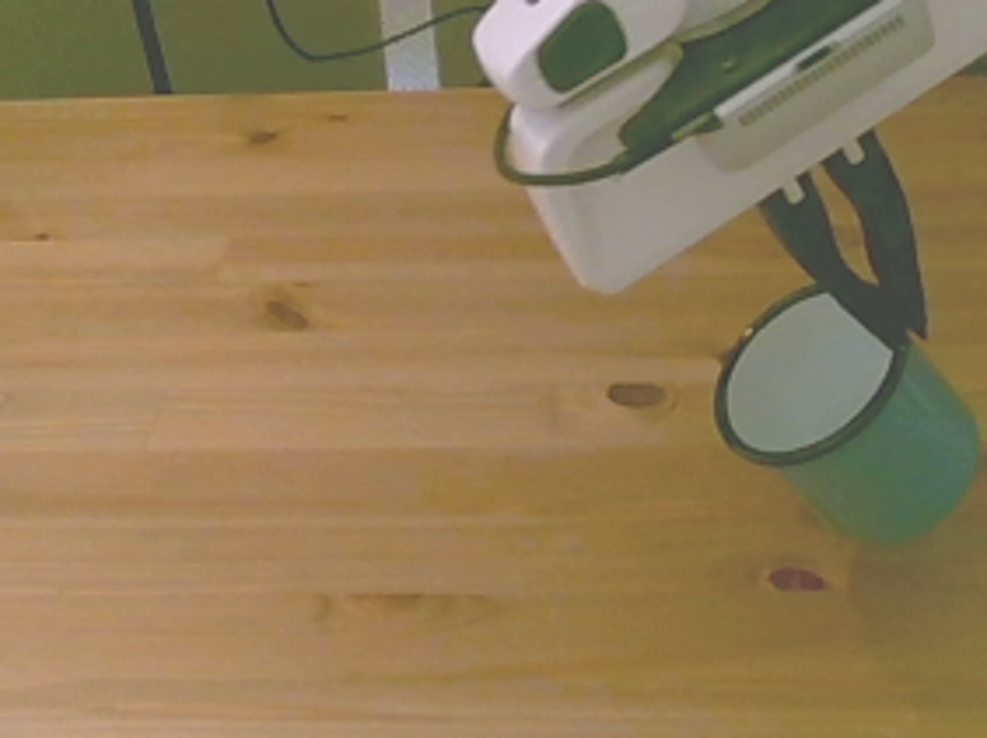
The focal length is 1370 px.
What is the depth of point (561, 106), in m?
0.47
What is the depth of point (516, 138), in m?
0.49
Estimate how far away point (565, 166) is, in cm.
48.1
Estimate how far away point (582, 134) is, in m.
0.48
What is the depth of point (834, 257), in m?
0.53
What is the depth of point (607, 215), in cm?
49.6
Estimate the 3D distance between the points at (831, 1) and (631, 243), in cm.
11.3
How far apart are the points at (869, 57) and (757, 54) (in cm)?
4.3
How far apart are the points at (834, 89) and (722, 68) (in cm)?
4.4
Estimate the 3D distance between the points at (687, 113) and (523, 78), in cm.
6.9
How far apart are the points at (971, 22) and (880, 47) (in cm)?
3.7
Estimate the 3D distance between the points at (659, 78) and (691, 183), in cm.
4.6
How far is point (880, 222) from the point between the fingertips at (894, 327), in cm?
5.6
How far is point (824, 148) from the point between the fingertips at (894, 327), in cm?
9.5
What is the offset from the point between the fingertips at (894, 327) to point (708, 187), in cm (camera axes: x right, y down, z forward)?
-8.3, -5.8, -6.4
